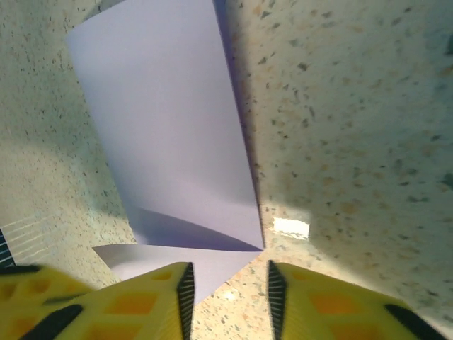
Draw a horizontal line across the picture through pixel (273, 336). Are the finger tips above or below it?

Above.

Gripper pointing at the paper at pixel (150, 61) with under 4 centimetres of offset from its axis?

No.

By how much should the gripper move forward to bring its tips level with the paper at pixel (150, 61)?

Approximately 2.3 inches.

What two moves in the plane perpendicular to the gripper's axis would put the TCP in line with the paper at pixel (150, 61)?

Left 1.4 inches / up 2.5 inches.

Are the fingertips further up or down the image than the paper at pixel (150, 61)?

Down.

